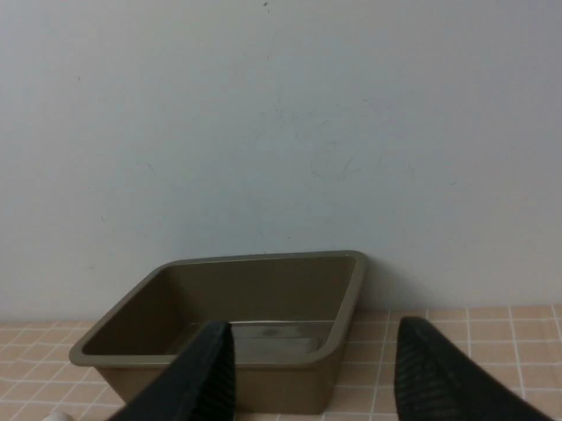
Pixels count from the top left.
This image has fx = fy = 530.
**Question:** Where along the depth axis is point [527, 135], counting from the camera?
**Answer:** about 56.8 centimeters

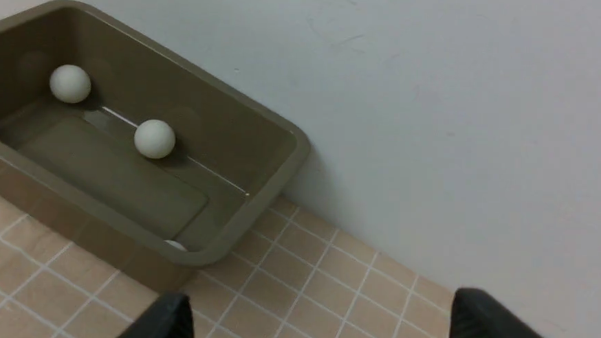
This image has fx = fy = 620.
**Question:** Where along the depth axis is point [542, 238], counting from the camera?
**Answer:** about 59.6 centimeters

